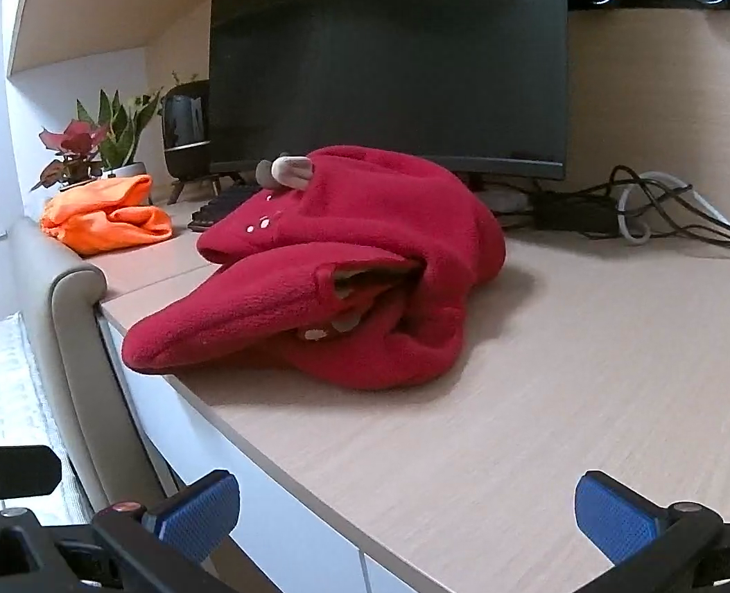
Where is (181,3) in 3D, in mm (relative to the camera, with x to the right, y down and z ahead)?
(-552, -882, 1302)

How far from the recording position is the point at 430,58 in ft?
1.795

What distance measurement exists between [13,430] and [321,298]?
35.45 inches

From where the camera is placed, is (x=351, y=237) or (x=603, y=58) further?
(x=603, y=58)

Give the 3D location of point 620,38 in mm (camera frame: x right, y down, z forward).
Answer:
(315, -343, 550)

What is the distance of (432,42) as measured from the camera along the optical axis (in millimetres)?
540

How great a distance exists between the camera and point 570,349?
1.093 ft

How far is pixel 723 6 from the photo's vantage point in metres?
0.422

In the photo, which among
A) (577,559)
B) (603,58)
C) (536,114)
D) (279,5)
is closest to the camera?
(577,559)

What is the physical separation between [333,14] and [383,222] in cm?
45.2

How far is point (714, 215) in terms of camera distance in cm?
51.4

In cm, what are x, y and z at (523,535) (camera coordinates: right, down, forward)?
(6.4, 9.6, 18.8)

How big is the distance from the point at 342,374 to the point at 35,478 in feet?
0.612

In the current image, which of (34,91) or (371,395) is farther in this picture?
(34,91)

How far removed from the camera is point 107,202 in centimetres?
78.5

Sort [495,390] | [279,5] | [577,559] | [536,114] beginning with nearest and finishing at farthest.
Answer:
[577,559] < [495,390] < [536,114] < [279,5]

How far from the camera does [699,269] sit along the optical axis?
463 mm

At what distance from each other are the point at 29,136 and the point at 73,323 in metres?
1.562

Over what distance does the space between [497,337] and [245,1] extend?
2.523ft

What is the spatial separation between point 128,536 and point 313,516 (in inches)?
6.87

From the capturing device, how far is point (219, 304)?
0.291 metres

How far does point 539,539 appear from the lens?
0.184 meters
